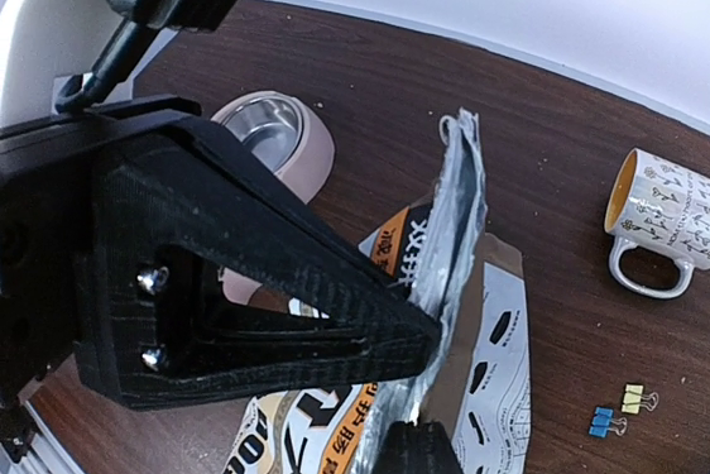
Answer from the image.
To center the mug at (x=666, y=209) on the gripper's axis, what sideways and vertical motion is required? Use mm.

It's 223 millimeters right and 46 millimeters down.

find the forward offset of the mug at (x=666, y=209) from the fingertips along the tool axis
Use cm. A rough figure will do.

About 24 centimeters along the axis.

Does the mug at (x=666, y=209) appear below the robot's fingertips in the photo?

No.

